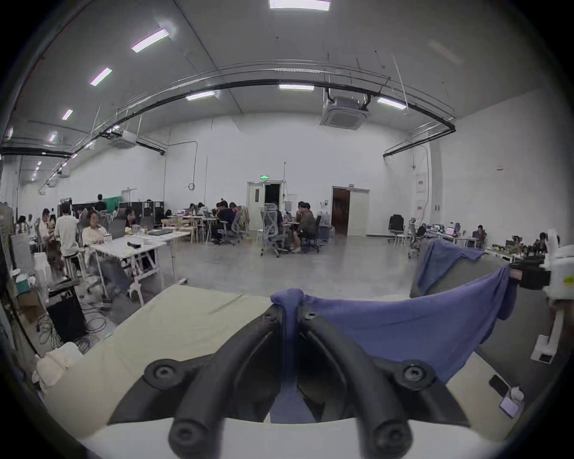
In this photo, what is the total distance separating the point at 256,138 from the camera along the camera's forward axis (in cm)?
657.5

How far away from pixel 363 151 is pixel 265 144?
4.284m

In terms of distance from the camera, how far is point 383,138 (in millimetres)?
6342

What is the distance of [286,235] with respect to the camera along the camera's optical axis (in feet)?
13.136

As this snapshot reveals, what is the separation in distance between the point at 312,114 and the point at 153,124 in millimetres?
7947

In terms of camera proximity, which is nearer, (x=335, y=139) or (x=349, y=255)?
(x=349, y=255)

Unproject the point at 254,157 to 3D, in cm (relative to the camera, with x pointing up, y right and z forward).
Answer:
(307.2, -137.9, 670.2)

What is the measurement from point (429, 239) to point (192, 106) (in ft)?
27.432

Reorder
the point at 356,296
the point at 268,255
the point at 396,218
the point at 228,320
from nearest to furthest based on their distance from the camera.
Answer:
the point at 228,320 → the point at 356,296 → the point at 268,255 → the point at 396,218

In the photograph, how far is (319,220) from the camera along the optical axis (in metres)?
4.471

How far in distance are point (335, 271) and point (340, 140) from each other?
19.501 feet

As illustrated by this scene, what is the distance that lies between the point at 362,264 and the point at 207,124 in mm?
8401

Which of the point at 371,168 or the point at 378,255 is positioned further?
the point at 371,168

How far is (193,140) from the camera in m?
6.561

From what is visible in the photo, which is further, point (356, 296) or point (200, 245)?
point (200, 245)

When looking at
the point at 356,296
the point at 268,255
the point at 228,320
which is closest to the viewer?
the point at 228,320

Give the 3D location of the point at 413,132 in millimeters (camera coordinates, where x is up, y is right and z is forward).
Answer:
(4619, 5974, 5696)

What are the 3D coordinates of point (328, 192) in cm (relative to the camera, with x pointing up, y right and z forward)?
(156.9, 172.2, 684.0)

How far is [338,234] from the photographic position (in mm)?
7135

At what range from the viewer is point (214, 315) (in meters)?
0.896

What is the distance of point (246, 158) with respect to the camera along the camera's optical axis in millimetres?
6709

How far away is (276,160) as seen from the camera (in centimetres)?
670.5

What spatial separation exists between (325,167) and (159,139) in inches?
340.01
